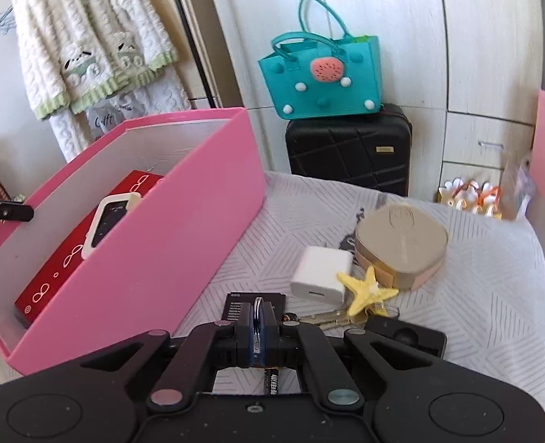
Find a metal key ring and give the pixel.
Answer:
(256, 307)

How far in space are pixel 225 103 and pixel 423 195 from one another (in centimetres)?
89.8

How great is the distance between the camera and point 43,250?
28.0 centimetres

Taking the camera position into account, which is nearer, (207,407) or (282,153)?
(207,407)

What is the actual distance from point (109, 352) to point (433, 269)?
0.23m

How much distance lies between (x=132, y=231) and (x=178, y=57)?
42.00 inches

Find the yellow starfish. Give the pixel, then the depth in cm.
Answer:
[368,288], 20.8 cm

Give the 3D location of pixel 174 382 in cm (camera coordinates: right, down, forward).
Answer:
(-2.2, 3.6, 5.8)

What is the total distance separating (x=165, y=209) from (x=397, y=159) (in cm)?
72.1

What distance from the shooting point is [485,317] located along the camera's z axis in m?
0.18

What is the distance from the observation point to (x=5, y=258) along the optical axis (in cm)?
23.1

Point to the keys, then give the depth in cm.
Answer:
(328, 319), 21.7 cm

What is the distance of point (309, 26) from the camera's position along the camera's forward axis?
0.78m

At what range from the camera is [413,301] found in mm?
212

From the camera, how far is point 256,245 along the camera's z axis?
29.1 cm

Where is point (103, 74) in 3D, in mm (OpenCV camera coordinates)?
(-557, -510, 804)

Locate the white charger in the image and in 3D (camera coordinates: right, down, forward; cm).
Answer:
(319,272), at (3.7, 3.9, 22.8)

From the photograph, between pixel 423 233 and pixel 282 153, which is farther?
pixel 282 153

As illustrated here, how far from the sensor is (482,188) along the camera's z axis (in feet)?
2.92

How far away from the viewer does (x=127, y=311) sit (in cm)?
17.9

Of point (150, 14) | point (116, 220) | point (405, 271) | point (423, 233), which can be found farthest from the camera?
point (150, 14)

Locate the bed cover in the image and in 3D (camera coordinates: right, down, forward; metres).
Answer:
[478, 286], at (0.177, 0.051, 0.206)
